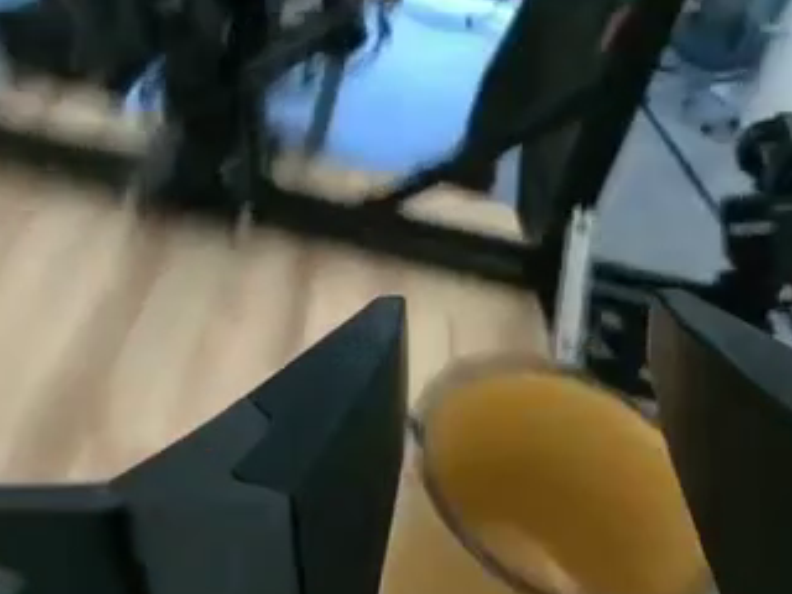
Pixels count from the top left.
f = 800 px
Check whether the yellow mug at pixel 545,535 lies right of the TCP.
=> Yes
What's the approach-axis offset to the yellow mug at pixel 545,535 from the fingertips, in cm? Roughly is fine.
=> Approx. 16 cm
